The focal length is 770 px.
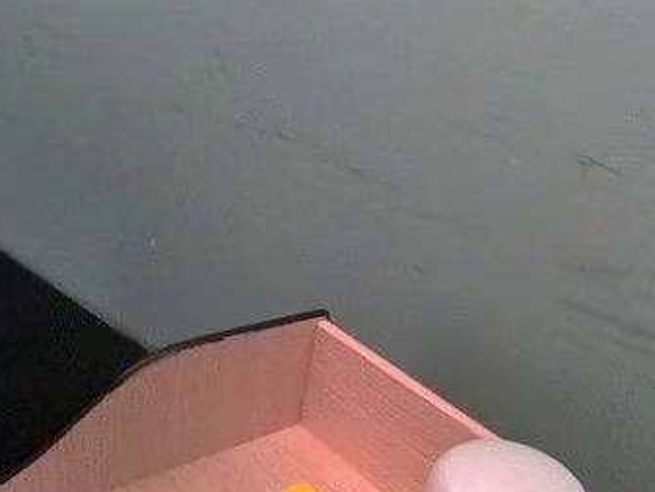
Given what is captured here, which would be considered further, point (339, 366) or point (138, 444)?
point (339, 366)

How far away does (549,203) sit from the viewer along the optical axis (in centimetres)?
32.4

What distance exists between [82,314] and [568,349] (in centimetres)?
37.8

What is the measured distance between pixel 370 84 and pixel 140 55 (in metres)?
0.179

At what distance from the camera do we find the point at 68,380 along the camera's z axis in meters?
0.502

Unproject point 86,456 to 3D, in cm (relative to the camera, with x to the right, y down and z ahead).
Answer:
(-8.5, 7.5, 27.6)

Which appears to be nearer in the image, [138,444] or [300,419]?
[138,444]

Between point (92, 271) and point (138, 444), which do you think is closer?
point (138, 444)

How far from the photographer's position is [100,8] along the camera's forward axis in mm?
511

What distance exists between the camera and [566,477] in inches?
6.13

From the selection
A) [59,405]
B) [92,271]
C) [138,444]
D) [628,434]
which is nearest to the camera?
[138,444]

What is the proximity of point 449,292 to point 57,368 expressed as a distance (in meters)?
0.280

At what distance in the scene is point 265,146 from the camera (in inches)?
17.13

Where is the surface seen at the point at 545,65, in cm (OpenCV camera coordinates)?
(9.0, -7.4, 31.6)

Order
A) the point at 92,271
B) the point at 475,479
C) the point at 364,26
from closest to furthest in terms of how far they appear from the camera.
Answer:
1. the point at 475,479
2. the point at 364,26
3. the point at 92,271

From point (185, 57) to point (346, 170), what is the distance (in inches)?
5.21

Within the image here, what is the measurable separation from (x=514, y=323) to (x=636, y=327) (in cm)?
5.9

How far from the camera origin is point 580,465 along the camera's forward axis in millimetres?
334

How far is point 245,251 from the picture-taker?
1.518 ft

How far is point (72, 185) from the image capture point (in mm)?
572

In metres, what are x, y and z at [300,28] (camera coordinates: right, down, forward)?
(-0.012, -0.109, 0.403)

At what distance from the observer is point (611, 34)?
295mm

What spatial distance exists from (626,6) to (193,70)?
257 millimetres
